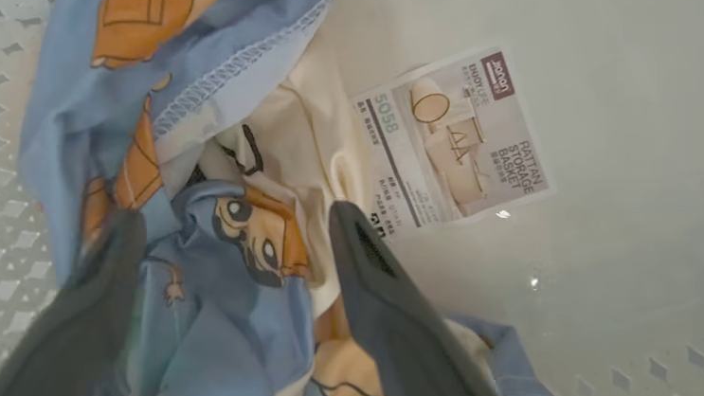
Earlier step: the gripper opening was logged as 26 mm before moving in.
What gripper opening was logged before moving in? 26 mm
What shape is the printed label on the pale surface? Rectangular
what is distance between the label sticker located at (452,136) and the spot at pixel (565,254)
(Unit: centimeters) 5.2 centimeters
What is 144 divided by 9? 16
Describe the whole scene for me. Two dark gripper fingers reach down into a pale container with small diamond-shaped holes in parts of its sides. Crumpled blue fabric with orange cartoon figures lies inside, along with some cream cloth. A printed paper label is stuck to the smooth pale surface on the right.
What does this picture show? A gripper is poised over crumpled blue and cream cloth inside a light-coloured storage basket.
